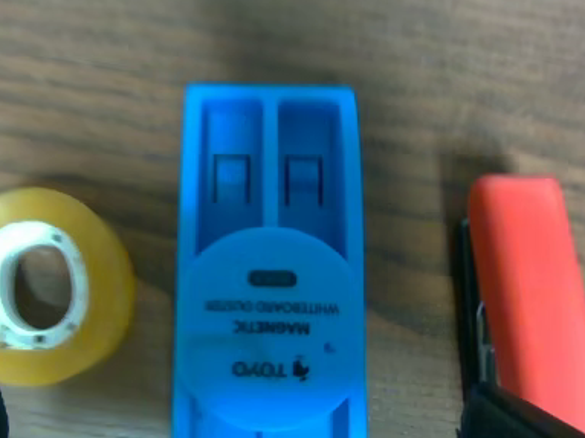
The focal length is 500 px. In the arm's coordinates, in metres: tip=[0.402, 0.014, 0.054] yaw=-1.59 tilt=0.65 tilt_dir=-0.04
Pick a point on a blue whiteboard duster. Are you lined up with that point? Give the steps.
Blue whiteboard duster: pixel (269, 310)
Going straight down, the gripper lands at: (223, 388)
Gap right in the image ≈ 0.013 m
Gap up in the image ≈ 0.020 m
Image right, in the arm's axes = (cos(yaw), sin(yaw)) = (cos(-1.59), sin(-1.59)) = (-0.019, -1.000)
Image up, in the arm's axes = (-sin(yaw), cos(yaw)) = (1.000, -0.019)
Move = gap right × image right + gap up × image up = 0.013 × (-0.019, -1.000) + 0.020 × (1.000, -0.019) = (0.020, -0.013) m
Target = tip + move = (0.402, 0.014) + (0.020, -0.013) = (0.422, 0.001) m
Distance to move = √(0.020² + (-0.013)²) = 0.024 m
Lined up (within 0.02 m)? 0.024 ≥ 0.02, so no
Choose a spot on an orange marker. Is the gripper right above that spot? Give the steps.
Orange marker: pixel (533, 310)
Going straight down, the gripper lands at: (223, 388)
Gap right in the image ≈ 0.080 m
Gap up in the image ≈ 0.021 m
Image right, in the arm's axes = (cos(yaw), sin(yaw)) = (cos(-1.59), sin(-1.59)) = (-0.019, -1.000)
Image up, in the arm's axes = (-sin(yaw), cos(yaw)) = (1.000, -0.019)
Move = gap right × image right + gap up × image up = 0.080 × (-0.019, -1.000) + 0.021 × (1.000, -0.019) = (0.019, -0.080) m
Target = tip + move = (0.402, 0.014) + (0.019, -0.080) = (0.421, -0.066) m
Distance to move = √(0.019² + (-0.080)²) = 0.082 m
Lined up (within 0.02 m)? 0.082 ≥ 0.02, so no
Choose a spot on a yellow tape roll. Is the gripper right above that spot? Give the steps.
Yellow tape roll: pixel (37, 283)
Going straight down, the gripper lands at: (223, 388)
Gap right in the image ≈ -0.060 m
Gap up in the image ≈ 0.029 m
Image right, in the arm's axes = (cos(yaw), sin(yaw)) = (cos(-1.59), sin(-1.59)) = (-0.019, -1.000)
Image up, in the arm's axes = (-sin(yaw), cos(yaw)) = (1.000, -0.019)
Move = gap right × image right + gap up × image up = -0.060 × (-0.019, -1.000) + 0.029 × (1.000, -0.019) = (0.030, 0.059) m
Target = tip + move = (0.402, 0.014) + (0.030, 0.059) = (0.432, 0.073) m
Distance to move = √(0.030² + 0.059²) = 0.066 m
Lined up (within 0.02 m)? 0.066 ≥ 0.02, so no
